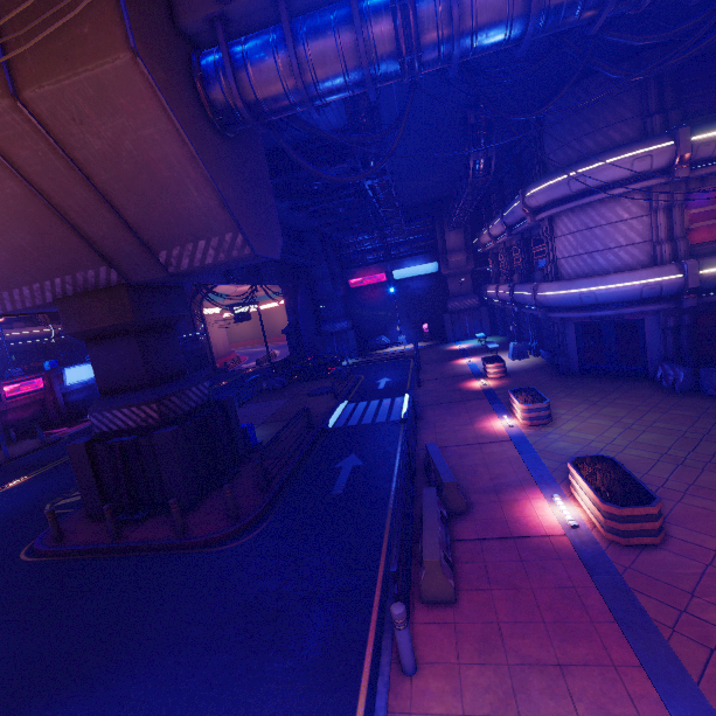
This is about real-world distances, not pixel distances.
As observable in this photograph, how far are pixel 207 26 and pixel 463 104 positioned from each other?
1098 centimetres

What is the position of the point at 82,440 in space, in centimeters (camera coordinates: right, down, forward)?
(-926, 277, 1248)

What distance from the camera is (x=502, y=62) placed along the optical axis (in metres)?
12.9

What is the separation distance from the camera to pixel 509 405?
15975mm

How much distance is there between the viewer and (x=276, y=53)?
8268 mm

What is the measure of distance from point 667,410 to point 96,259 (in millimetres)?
18743

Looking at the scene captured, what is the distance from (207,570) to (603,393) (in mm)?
15547

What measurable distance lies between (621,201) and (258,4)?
14.5 m

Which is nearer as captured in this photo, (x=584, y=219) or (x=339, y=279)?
(x=584, y=219)

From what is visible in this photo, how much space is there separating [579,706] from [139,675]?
23.2 ft

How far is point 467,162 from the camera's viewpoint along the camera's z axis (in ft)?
58.0

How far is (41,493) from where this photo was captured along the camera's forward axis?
655 inches

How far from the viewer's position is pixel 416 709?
5180 mm

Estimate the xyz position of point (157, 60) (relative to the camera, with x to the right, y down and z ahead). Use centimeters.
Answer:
(-403, -597, 735)

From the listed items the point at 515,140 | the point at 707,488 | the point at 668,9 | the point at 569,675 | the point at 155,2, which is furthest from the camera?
the point at 515,140

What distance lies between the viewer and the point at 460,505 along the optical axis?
9210 mm

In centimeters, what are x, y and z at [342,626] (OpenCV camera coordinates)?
(-28, 492, 693)

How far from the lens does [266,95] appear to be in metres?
8.77

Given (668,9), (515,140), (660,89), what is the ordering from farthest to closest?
(515,140)
(660,89)
(668,9)

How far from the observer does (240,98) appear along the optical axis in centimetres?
859

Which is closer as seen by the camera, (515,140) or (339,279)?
(515,140)

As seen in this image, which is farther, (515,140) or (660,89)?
(515,140)

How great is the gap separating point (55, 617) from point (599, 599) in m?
11.3
